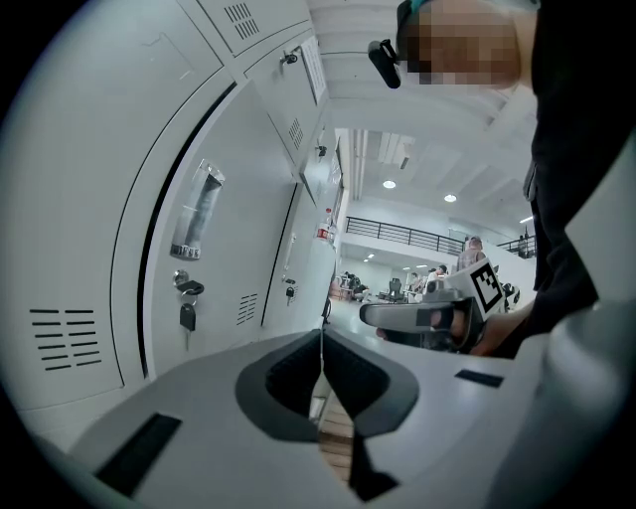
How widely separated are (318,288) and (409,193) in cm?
611.8

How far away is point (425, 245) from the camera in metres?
5.211

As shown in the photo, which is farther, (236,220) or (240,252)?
(240,252)

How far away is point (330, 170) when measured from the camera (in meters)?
0.848

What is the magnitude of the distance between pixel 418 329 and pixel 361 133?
16.591 ft

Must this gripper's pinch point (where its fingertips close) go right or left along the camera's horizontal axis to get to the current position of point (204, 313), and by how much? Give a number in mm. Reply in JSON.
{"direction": "left", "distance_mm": 170}

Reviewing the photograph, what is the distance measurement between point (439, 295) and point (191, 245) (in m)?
0.319

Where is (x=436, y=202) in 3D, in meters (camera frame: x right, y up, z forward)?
(4.765, 2.108, 5.028)

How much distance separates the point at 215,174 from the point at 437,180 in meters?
6.219

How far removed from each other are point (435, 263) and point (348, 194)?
4.439 metres

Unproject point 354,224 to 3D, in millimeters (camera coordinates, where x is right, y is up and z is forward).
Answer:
(1370, 1181, 5781)

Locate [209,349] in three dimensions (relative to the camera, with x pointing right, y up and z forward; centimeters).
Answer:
(-17.5, -15.2, 18.2)

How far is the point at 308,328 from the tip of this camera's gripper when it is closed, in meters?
0.769

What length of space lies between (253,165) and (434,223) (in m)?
7.031

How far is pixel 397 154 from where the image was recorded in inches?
151.68

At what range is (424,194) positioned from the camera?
195.15 inches

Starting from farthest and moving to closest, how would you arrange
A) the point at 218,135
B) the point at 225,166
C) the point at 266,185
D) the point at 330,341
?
the point at 266,185 → the point at 225,166 → the point at 218,135 → the point at 330,341

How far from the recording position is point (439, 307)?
139 mm

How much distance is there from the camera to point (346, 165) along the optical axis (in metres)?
4.652

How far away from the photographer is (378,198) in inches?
225.49

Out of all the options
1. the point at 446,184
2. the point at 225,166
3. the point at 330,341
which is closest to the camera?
the point at 330,341

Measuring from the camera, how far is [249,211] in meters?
0.242

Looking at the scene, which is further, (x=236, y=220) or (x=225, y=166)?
(x=236, y=220)

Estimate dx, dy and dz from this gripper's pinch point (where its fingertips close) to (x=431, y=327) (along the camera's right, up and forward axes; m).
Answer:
(0.118, -0.029, 0.025)

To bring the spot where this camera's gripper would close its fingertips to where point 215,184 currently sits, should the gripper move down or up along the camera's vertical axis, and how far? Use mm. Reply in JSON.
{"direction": "up", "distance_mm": 139}

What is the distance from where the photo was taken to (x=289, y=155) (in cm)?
34.3
